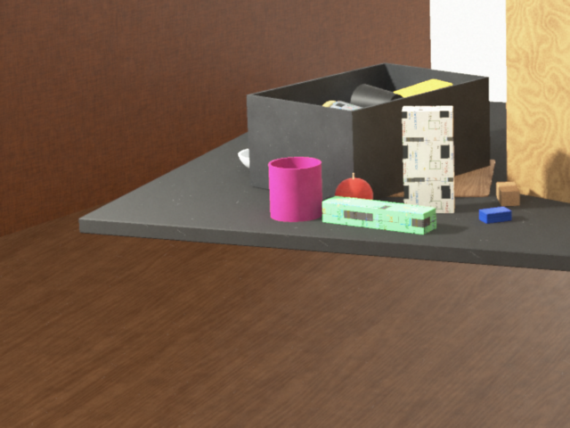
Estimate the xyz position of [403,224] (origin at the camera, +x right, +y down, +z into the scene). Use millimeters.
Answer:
(199, 17, 3600)

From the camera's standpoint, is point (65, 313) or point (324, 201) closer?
point (324, 201)

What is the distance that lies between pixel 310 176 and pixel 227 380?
2149 millimetres

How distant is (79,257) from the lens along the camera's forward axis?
702.1 cm

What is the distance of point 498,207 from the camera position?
12.285 ft

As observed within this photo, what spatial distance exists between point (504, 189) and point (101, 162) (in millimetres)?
4065

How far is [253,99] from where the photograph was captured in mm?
3902

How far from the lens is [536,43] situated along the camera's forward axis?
373.6 centimetres

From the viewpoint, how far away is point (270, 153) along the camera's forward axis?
390.1 cm

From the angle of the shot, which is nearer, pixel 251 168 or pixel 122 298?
pixel 251 168

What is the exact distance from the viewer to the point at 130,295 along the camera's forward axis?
21.562 ft

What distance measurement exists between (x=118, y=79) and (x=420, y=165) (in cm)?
410.2

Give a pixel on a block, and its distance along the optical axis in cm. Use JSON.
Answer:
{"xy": [495, 215], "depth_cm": 363.9}

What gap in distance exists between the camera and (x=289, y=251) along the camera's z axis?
22.938 ft

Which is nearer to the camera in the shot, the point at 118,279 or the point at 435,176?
the point at 435,176

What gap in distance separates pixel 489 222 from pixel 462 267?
10.200ft

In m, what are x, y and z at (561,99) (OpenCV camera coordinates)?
(0.479, -0.198, 3.722)

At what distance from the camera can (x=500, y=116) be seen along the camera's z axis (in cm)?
447.8
